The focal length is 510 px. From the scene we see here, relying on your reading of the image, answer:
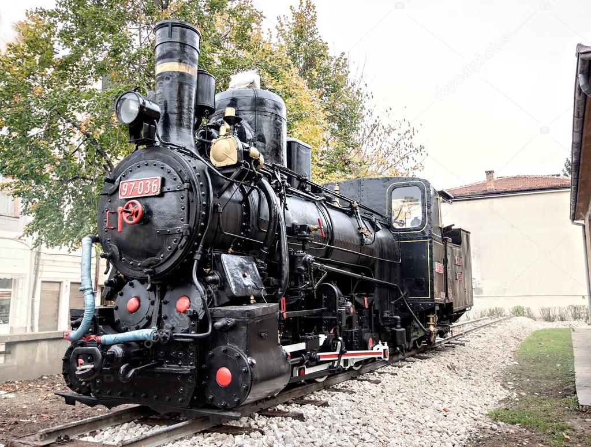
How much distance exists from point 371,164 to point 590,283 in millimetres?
9528

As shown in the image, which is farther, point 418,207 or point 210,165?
point 418,207

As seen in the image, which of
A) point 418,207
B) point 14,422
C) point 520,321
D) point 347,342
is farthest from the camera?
point 520,321

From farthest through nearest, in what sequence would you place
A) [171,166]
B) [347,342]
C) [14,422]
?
1. [347,342]
2. [14,422]
3. [171,166]

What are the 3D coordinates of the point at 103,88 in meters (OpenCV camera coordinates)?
(-4.31, -3.03, 11.48)

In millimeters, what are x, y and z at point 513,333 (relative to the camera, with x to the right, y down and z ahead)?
(6454, 3249, 15141)

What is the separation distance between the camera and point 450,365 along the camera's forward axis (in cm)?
859

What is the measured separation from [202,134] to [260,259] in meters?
1.42

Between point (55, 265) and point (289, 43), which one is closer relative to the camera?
point (55, 265)

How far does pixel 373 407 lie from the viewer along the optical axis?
547cm

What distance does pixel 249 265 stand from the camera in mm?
4750

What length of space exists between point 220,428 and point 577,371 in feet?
17.5

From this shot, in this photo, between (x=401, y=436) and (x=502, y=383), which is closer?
(x=401, y=436)

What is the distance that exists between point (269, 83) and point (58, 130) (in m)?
4.51

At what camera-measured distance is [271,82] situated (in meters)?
11.5

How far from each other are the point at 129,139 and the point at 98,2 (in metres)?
7.04

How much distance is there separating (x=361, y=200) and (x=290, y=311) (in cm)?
453

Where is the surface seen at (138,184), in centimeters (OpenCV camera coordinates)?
(-142, -36, 464)

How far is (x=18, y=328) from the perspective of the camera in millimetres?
15086

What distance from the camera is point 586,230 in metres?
14.4

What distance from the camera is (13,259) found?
14.9 meters

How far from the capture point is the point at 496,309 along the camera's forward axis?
85.6ft

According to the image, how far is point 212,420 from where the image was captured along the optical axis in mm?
4125
